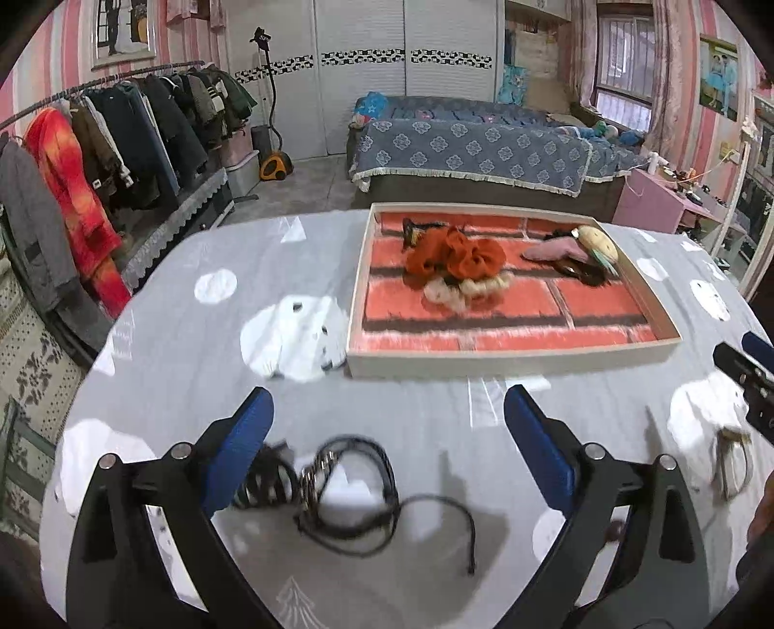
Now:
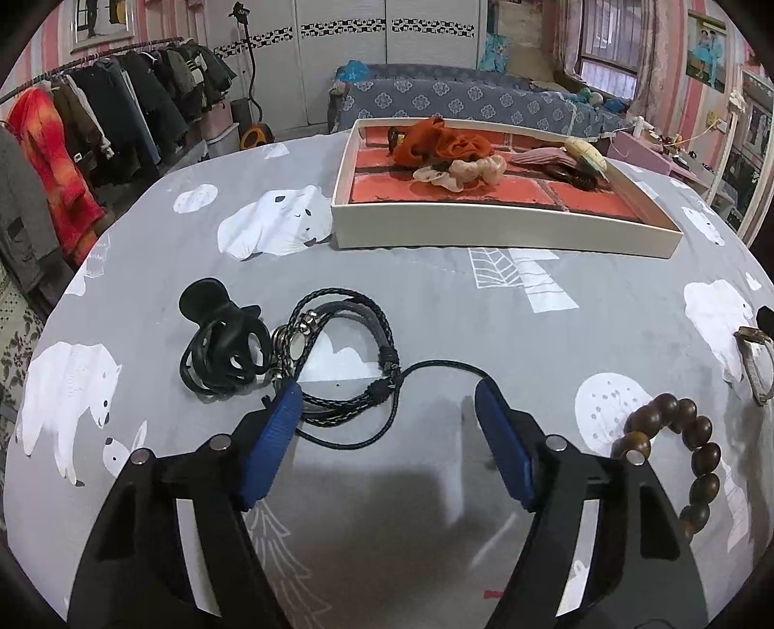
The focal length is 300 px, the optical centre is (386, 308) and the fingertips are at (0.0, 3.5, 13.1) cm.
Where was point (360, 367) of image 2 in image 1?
[369, 498]
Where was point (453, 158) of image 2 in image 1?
[464, 277]
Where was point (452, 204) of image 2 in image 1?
[457, 343]
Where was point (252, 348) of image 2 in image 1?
[282, 475]
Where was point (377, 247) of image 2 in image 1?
[388, 379]
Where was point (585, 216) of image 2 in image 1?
[581, 350]
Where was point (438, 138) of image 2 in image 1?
[450, 254]
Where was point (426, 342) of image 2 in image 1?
[422, 479]
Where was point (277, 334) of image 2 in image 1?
[304, 473]
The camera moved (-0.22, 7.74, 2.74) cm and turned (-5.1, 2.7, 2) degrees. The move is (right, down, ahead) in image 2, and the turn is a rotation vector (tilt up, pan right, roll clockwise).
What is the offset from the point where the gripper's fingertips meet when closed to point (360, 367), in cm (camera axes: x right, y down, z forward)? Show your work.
Match in image 1: (369, 498)
Lens distortion: too large to triangulate
Estimated depth ≈ 14.5 cm
Right of the camera = (x − centre x) × depth ÷ focal length = (360 − 386) × 14.5 ÷ 300 = -1.3 cm
Down from the camera = (y − centre y) × depth ÷ focal length = (367 − 308) × 14.5 ÷ 300 = 2.9 cm
Offset = (right, down, depth) − fingertips = (-1.3, 2.9, 14.5) − (0.0, 3.5, 13.1) = (-1.3, -0.6, 1.4) cm
Between the fingers? no
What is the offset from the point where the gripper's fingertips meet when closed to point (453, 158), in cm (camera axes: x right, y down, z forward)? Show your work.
Match in image 1: (464, 277)
Lens distortion: too large to triangulate
Estimated depth ≈ 23.4 cm
Right of the camera ≈ 5.9 cm
Down from the camera ≈ -13.1 cm
Offset = (right, down, depth) − fingertips = (5.9, -13.1, 23.4) − (0.0, 3.5, 13.1) = (5.9, -16.6, 10.3) cm
Between the fingers? no
